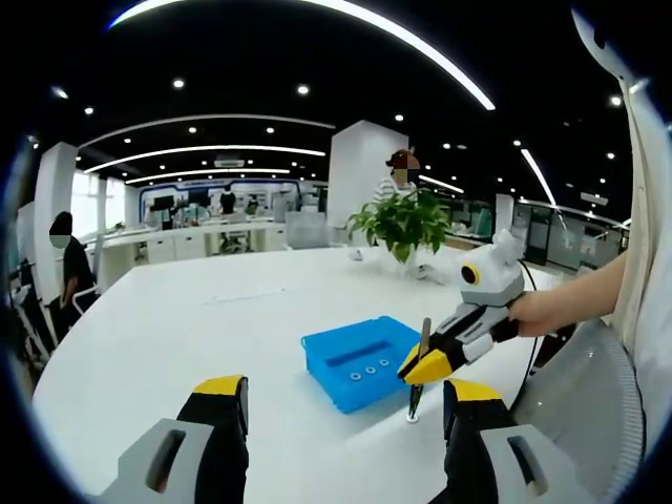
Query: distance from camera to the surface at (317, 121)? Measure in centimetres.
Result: Around 319.3 cm.
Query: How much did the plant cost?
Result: I can't tell the plant's price from the photo.
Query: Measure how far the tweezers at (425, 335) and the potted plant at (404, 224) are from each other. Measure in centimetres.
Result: It comes to 55.5 cm.
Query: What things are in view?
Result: There is a white table with a blue box, small metal rings, tweezers held by a yellow-tipped gripper, a leafy plant, chairs and a few people in an office.
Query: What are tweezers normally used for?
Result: Gripping small items
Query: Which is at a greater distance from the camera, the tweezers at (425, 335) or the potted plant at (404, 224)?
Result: The potted plant is further away.
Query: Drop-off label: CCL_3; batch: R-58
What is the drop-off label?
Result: CCL_3
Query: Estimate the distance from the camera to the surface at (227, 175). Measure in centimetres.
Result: It's 446.8 cm away.
